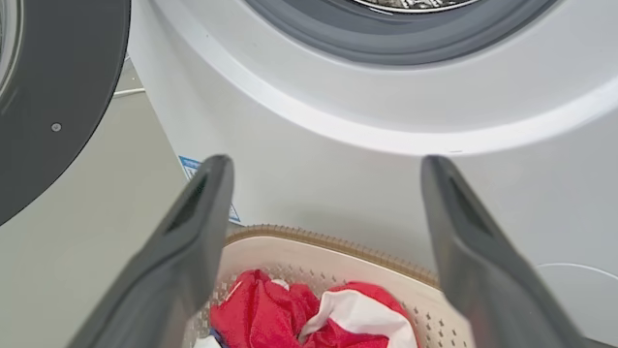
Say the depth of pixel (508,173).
Somewhere near 38.8 cm.

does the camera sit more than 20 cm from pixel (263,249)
yes

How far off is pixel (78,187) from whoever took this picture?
Roughly 89.2 cm.

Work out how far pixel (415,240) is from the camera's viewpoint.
Roughly 50.7 cm.

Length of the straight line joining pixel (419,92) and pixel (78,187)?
My estimate is 72.3 cm.

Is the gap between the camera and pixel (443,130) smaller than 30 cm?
no

